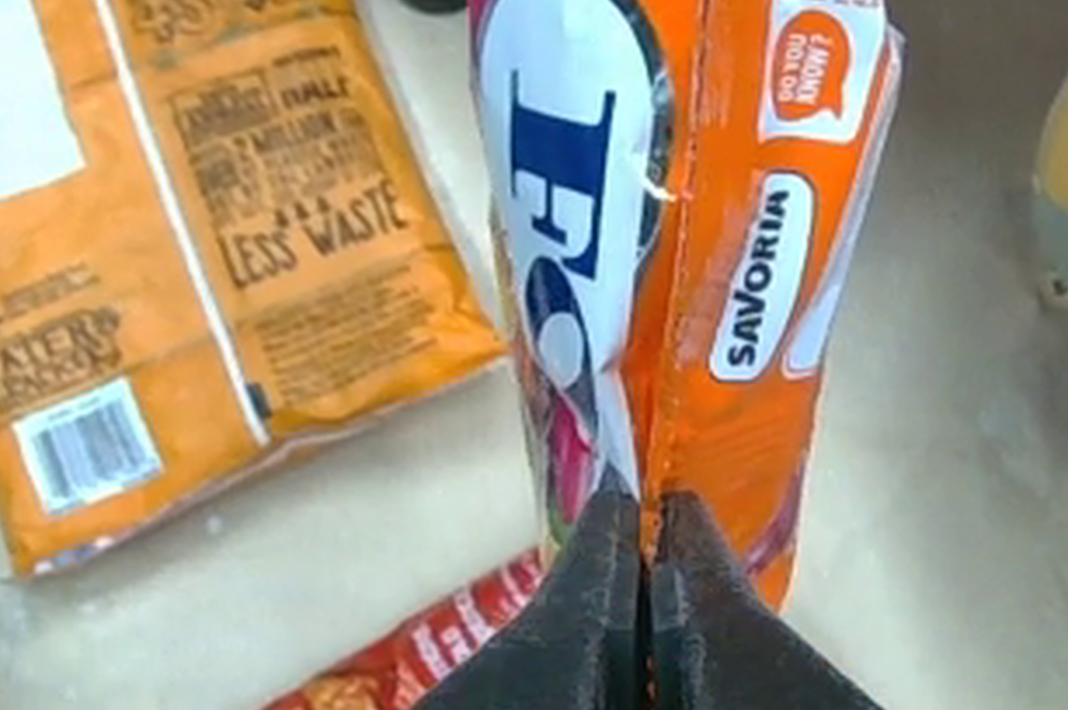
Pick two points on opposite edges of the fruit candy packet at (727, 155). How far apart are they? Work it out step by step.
Physical size: about 4.4 cm
Opposite edges: (477, 100), (867, 186)
Apparent size = sqrt((867 - 477)^2 + (186 - 100)^2) = 399 px
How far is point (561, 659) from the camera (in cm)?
9.6
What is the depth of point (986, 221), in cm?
48.2
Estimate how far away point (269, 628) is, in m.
0.437
